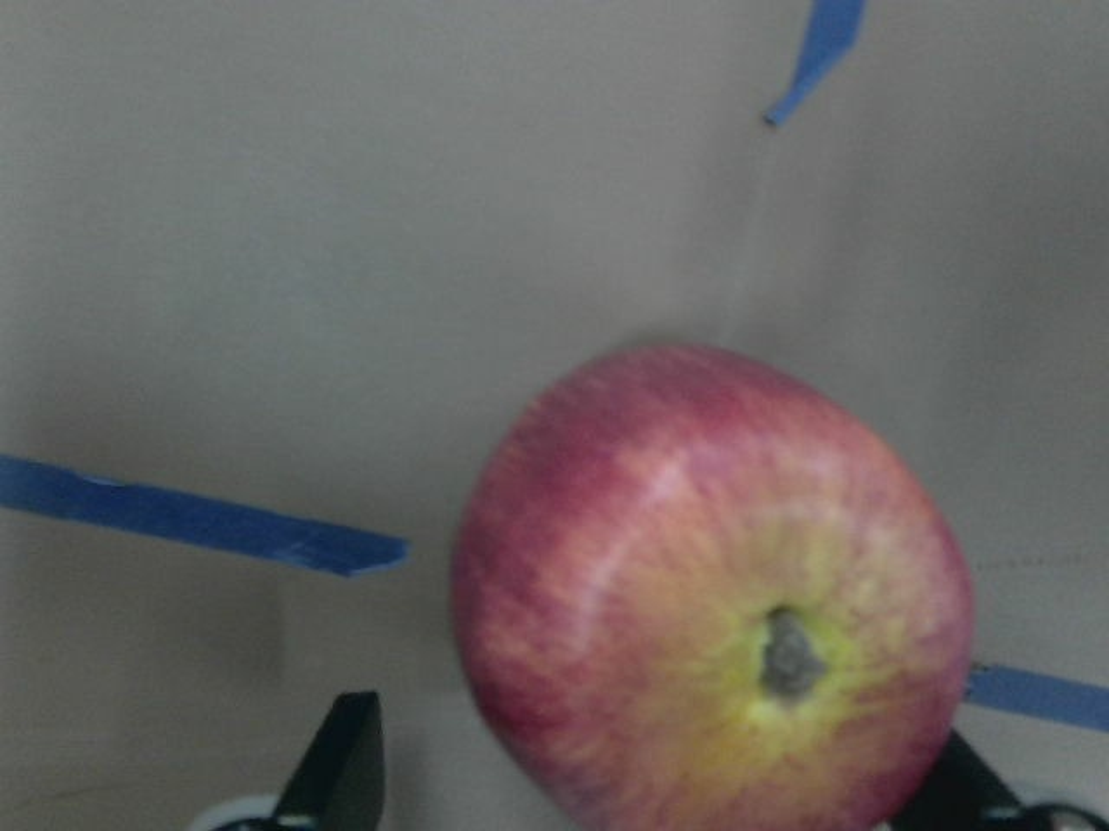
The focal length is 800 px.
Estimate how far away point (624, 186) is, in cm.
15.1
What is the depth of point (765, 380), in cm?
13.9
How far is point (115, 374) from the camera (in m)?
0.151
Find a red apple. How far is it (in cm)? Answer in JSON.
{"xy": [711, 589], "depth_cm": 11.6}
